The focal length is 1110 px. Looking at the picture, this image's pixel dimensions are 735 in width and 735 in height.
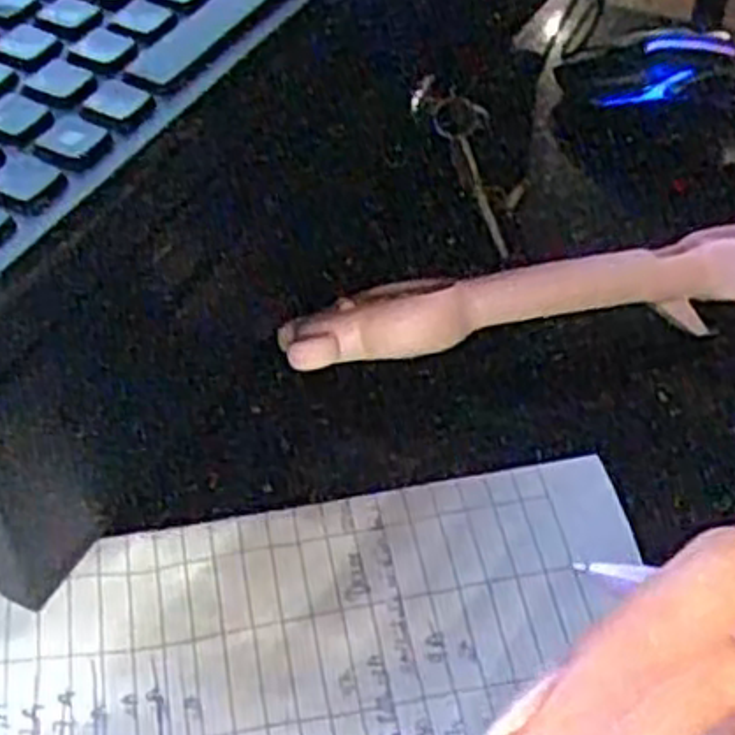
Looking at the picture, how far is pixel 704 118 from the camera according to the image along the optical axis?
0.474 metres

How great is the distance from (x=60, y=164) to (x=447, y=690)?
172 millimetres

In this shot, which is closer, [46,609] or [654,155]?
[46,609]

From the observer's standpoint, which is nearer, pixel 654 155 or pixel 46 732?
pixel 46 732

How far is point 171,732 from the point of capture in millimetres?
296

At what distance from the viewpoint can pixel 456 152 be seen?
0.442 metres

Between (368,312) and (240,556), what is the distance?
9.4 cm

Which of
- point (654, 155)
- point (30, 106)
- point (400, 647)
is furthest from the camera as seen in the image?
point (654, 155)

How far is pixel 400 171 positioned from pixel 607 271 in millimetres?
89

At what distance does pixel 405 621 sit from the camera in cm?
31.7

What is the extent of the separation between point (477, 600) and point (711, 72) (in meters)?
0.275

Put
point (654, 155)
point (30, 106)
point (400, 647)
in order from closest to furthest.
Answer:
point (30, 106)
point (400, 647)
point (654, 155)

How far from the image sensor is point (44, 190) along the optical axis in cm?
26.2

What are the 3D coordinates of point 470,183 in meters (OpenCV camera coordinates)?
(0.042, -0.075, 0.450)

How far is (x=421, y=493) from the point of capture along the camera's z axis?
34.3cm

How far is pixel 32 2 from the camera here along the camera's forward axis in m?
0.315

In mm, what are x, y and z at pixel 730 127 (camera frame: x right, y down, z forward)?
(155, -103, 476)

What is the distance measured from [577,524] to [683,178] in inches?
8.26

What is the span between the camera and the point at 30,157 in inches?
10.64

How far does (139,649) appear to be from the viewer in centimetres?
31.3

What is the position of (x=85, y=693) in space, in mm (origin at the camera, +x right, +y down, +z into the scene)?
(-77, 88, 302)

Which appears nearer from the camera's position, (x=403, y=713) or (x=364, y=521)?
(x=403, y=713)

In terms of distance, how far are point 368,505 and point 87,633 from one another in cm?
9.0
